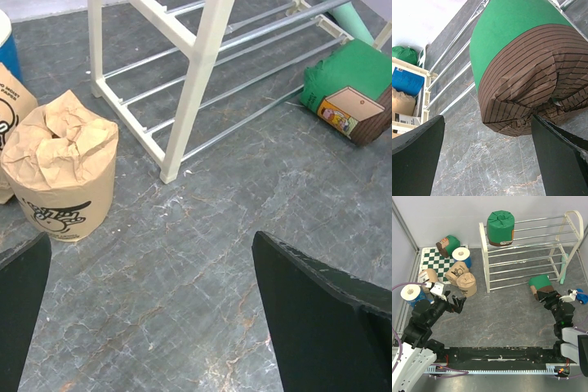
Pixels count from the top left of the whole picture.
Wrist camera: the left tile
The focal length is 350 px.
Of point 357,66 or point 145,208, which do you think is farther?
point 357,66

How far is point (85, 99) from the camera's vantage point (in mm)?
495

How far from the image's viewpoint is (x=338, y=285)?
0.09 m

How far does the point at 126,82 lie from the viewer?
0.53 meters

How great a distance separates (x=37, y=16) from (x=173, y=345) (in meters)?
0.55

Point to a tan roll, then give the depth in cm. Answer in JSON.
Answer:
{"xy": [61, 176], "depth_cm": 29.2}

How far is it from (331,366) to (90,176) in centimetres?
25.7

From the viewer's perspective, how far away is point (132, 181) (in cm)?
44.3

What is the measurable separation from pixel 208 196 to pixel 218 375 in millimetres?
205

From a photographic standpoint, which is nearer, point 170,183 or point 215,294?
point 215,294

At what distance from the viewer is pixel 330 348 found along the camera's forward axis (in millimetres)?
89

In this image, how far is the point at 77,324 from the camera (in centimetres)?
34.3

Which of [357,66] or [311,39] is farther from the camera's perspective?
[311,39]

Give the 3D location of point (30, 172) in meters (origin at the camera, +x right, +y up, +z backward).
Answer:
(-0.141, 0.021, -0.288)

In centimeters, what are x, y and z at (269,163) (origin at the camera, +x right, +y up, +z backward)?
(10.1, 4.5, -50.8)

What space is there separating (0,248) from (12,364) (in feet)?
0.99

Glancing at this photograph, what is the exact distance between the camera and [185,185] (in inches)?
18.01

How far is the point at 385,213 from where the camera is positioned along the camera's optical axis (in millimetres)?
508
